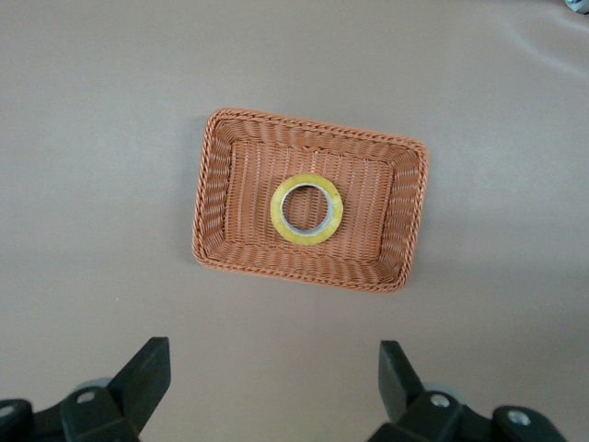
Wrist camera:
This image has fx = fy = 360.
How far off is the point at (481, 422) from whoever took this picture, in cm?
Maybe 10.3 centimeters.
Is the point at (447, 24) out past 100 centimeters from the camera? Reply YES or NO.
NO
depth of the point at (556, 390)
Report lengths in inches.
About 25.7 inches from the camera.
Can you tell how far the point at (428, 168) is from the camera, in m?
That's 0.604 meters.
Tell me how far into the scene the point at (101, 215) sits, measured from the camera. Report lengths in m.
The point at (101, 215) sits about 0.591 meters away.
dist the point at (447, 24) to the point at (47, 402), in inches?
Looks like 37.0 inches.
